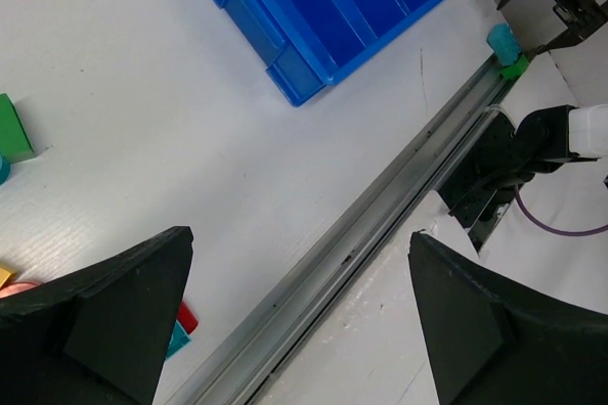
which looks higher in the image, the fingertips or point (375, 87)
point (375, 87)
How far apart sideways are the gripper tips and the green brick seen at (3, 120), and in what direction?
23.6 cm to the left
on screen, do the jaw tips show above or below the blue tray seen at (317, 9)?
below
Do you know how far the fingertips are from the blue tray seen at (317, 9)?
38.2 cm
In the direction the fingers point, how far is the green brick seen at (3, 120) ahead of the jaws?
15.6 cm
